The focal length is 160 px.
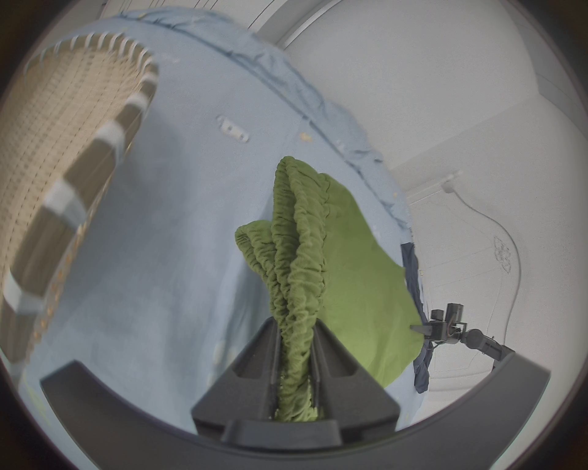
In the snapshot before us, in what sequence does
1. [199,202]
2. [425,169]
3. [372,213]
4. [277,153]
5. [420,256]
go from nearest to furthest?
[199,202], [277,153], [372,213], [420,256], [425,169]

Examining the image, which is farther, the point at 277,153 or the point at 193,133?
the point at 277,153

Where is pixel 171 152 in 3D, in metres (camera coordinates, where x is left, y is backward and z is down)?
(0.113, -0.114, -0.077)

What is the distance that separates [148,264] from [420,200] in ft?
4.897

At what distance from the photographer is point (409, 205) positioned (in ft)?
3.660

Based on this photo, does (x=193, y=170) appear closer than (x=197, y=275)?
No

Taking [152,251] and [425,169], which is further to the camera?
[425,169]

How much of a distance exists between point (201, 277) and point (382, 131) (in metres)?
1.738

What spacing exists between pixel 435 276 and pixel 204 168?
1.187 meters

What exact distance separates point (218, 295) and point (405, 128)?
1.824 meters

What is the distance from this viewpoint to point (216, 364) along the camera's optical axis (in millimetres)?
85

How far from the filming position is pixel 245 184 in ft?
0.531

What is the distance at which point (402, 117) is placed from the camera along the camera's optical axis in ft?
3.412

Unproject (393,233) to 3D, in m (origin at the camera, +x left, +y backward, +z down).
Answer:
(-0.396, -0.571, -0.010)

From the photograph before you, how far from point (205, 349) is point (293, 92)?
55.0cm

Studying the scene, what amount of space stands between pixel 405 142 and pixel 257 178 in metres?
1.773

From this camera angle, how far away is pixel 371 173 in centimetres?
52.5

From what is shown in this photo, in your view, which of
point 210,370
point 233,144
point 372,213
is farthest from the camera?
point 372,213

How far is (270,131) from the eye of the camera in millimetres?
235

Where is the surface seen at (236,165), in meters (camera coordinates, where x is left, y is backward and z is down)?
(0.064, -0.163, -0.078)

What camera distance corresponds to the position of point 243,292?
12.1 centimetres

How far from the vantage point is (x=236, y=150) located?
0.561ft

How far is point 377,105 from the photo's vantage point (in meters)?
1.018
